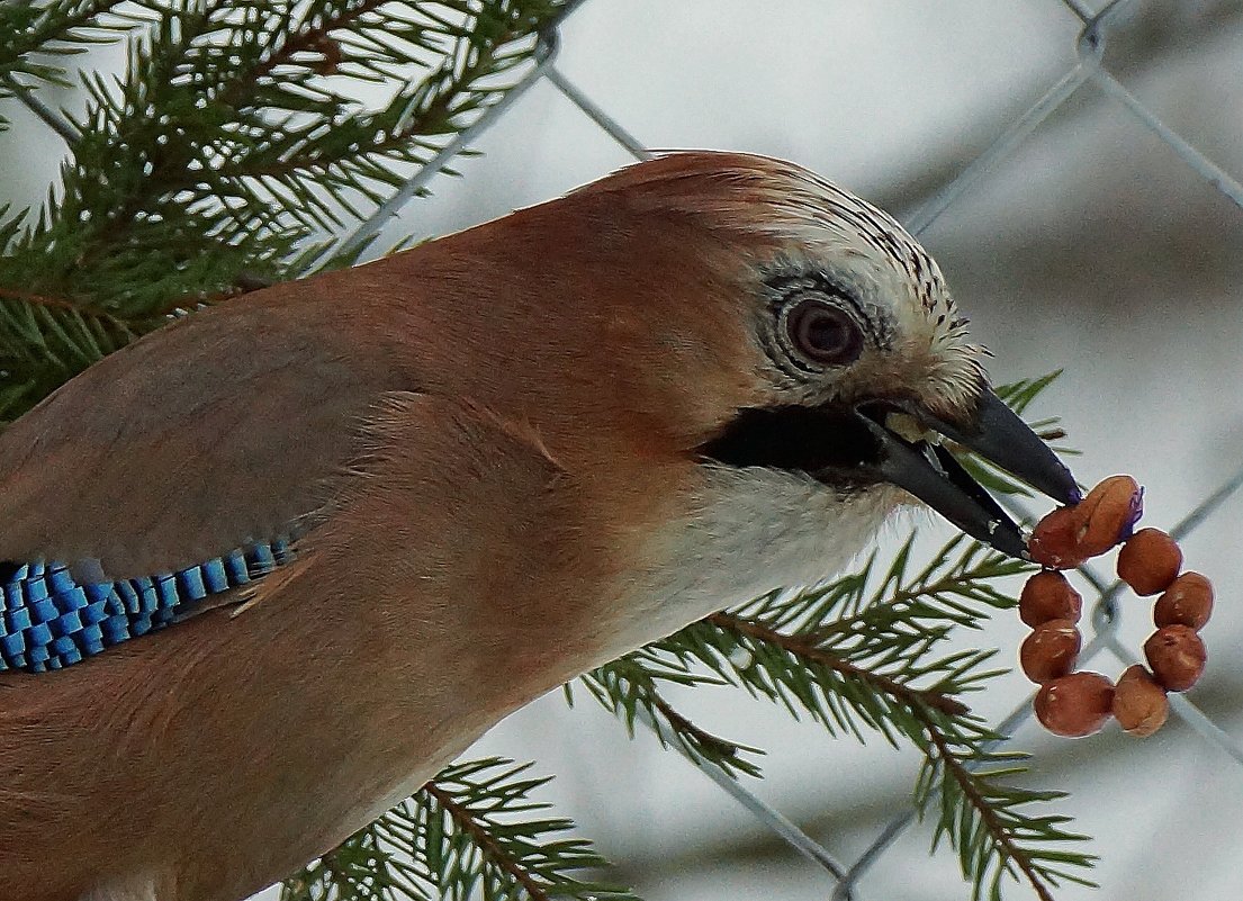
Set the gripper width for the roasted peanut at (x=1075, y=703): how wide is it?

0.9 cm

